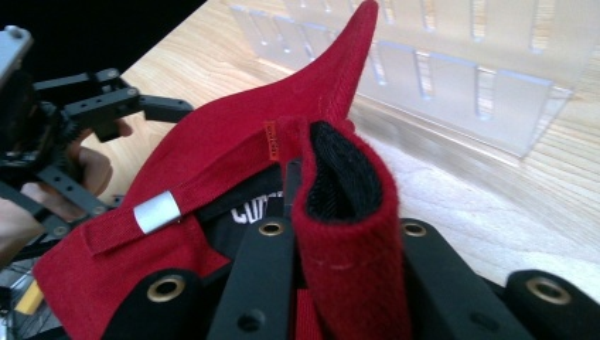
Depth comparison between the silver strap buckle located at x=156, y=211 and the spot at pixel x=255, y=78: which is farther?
spot at pixel x=255, y=78

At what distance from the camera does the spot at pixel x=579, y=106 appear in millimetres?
202

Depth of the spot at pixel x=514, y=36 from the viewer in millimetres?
203

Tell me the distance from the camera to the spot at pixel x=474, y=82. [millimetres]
174

